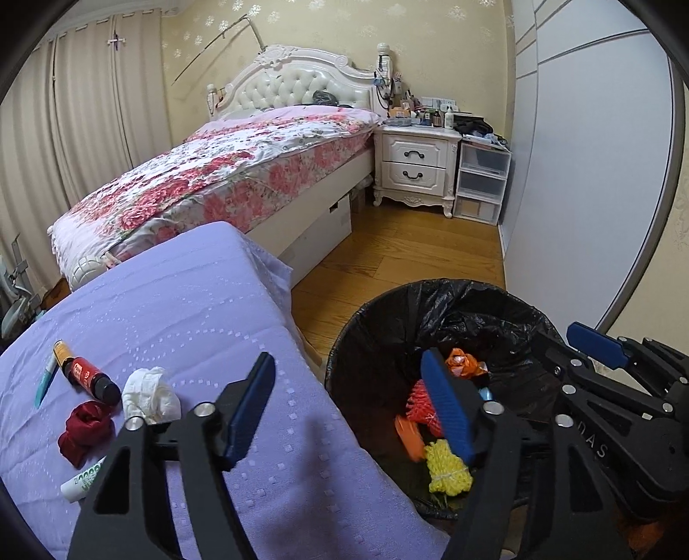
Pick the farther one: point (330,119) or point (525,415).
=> Point (330,119)
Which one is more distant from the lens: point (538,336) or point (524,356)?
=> Point (524,356)
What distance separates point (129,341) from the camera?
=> 17.4 centimetres
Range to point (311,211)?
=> 107.9 centimetres
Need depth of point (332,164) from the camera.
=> 111.8 centimetres
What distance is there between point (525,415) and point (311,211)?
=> 104.0 centimetres
